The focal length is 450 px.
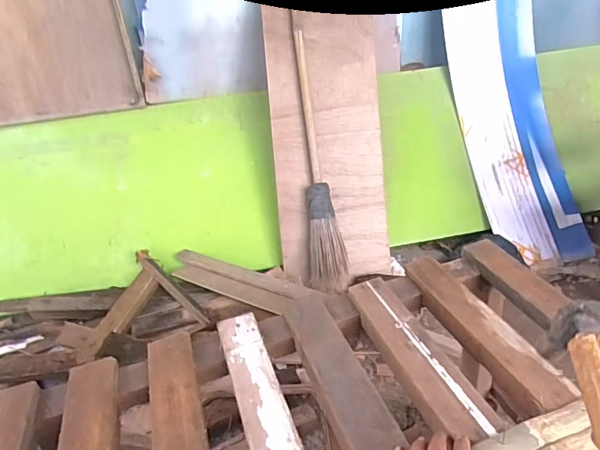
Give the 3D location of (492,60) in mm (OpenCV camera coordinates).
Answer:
(644, -549, 1494)

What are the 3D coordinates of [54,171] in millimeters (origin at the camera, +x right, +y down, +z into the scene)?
(-782, -171, 1471)

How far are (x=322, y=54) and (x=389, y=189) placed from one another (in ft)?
1.64

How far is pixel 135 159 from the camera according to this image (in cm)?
142.8

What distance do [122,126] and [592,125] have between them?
1.54 meters

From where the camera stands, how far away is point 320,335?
625mm

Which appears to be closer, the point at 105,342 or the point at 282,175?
the point at 105,342

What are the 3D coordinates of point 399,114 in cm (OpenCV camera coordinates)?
(33.9, -37.6, 153.2)

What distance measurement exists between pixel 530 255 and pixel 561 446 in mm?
1020

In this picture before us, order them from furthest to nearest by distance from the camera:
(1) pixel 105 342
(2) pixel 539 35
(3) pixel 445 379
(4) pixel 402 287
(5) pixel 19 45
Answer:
(2) pixel 539 35, (5) pixel 19 45, (1) pixel 105 342, (4) pixel 402 287, (3) pixel 445 379

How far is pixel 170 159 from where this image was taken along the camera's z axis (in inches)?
56.58

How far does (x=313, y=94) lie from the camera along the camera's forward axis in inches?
51.67

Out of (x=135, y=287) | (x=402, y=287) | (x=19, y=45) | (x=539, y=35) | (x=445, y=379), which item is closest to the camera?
(x=445, y=379)

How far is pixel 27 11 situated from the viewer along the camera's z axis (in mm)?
1350

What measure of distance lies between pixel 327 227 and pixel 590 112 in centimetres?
101.8

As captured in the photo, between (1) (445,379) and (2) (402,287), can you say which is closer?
(1) (445,379)

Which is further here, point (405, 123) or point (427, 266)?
point (405, 123)

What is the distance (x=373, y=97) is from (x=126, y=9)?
77.3 centimetres

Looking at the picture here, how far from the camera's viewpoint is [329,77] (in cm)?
132.7

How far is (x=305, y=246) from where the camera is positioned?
52.63 inches

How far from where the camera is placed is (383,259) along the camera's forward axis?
135.7 cm

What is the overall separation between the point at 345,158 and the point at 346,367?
0.86 meters

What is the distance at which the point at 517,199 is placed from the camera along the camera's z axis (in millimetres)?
1426
